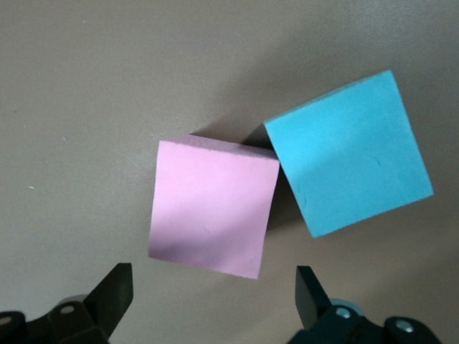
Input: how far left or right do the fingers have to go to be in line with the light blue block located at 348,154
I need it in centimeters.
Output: right: 6.4
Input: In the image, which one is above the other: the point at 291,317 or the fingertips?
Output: the fingertips
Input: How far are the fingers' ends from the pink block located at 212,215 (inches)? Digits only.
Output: 1.9
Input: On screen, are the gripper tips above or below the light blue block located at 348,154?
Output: below
